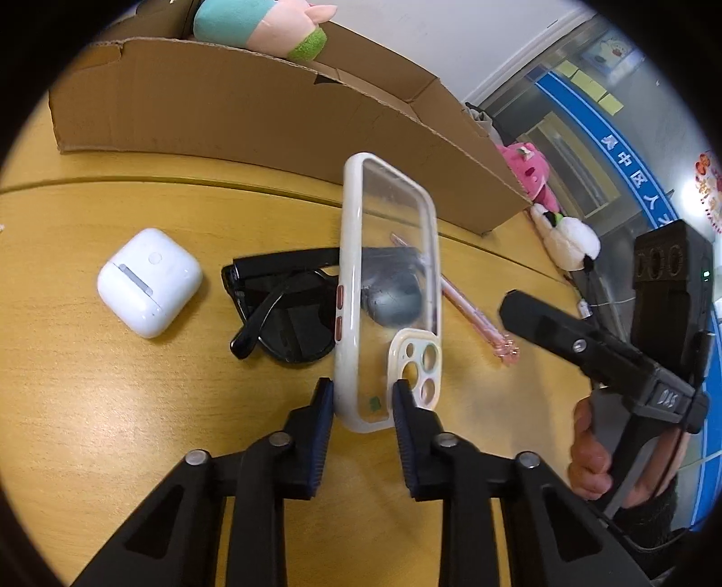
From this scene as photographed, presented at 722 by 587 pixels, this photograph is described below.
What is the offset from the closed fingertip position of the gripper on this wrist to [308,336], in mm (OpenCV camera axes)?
(-26, -23, 3)

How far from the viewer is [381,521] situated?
0.117 metres

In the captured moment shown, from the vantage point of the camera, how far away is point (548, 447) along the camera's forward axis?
0.236 meters

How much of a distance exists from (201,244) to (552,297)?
20.61 inches

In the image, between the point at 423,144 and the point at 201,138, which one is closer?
the point at 201,138

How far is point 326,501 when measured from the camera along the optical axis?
0.356 feet

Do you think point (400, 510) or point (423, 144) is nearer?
point (400, 510)

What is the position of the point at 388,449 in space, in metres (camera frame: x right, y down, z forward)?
(0.014, 0.074, 0.138)

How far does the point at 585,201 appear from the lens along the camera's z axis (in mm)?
611

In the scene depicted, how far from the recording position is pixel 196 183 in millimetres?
132

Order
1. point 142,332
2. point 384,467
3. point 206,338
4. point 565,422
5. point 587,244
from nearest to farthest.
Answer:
point 142,332 → point 206,338 → point 384,467 → point 565,422 → point 587,244

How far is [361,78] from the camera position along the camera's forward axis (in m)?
0.352

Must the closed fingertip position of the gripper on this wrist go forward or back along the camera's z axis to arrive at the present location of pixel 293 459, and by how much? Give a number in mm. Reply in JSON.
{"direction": "back", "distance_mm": 60}

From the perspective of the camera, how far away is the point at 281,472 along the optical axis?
65mm

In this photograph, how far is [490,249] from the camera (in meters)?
0.313

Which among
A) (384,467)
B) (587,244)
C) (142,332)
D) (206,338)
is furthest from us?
(587,244)

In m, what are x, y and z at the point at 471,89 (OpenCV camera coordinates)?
(0.410, -0.842, 0.735)

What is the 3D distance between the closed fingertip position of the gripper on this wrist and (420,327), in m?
0.046

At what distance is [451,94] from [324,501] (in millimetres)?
532

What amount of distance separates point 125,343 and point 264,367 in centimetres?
6.7

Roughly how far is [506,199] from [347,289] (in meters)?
0.213

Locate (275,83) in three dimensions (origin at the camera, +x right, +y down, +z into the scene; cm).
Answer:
(-4.3, -11.3, 9.7)

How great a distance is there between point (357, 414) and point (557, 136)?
3.538 feet

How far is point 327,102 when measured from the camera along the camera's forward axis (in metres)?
0.117

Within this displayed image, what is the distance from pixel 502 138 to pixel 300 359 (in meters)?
1.031

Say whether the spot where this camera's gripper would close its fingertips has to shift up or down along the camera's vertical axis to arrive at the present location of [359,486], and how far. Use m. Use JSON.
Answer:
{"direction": "down", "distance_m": 0.053}

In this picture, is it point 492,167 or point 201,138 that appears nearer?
point 201,138
